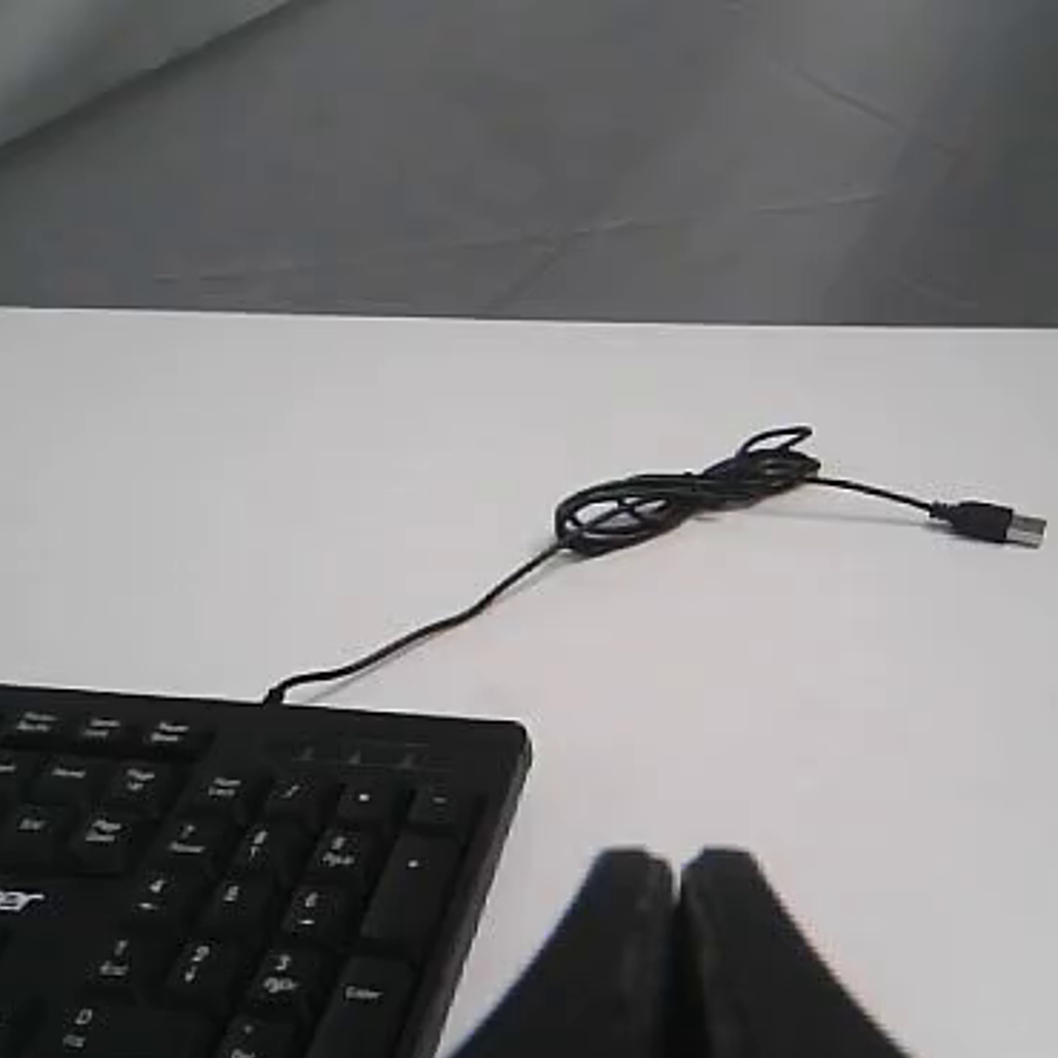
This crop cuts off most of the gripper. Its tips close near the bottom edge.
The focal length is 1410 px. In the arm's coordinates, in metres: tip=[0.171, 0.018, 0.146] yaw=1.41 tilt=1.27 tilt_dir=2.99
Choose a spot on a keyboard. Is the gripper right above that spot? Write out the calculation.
Keyboard: at (70, 930)
Going straight down, the gripper lands: below the picture
Offset right in the picture ≈ -0.140 m
Offset up in the picture ≈ 0.147 m
Picture right, in the arm's axes = (cos(yaw), sin(yaw)) = (cos(1.41), sin(1.41)) = (0.160, 0.987)
Picture up, in the arm's axes = (-sin(yaw), cos(yaw)) = (-0.987, 0.160)
Move = offset right × picture right + offset up × picture up = -0.140 × (0.160, 0.987) + 0.147 × (-0.987, 0.160) = (-0.167, -0.115) m
Target = tip + move = (0.171, 0.018) + (-0.167, -0.115) = (0.004, -0.097) m
Length of the move = √((-0.167)² + (-0.115)²) = 0.203 m
Lined up (within 0.02 m)? 0.203 ≥ 0.02, so no
